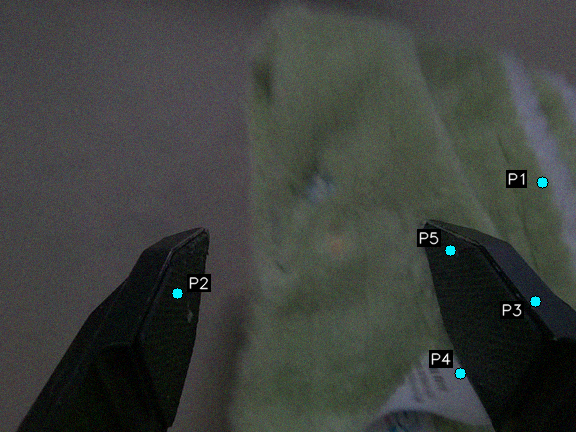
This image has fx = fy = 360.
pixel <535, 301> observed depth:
6.3 centimeters.
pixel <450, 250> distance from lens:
8.6 centimeters.
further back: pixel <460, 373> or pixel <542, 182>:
Pixel <542, 182>.
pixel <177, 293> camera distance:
7.5 centimeters.
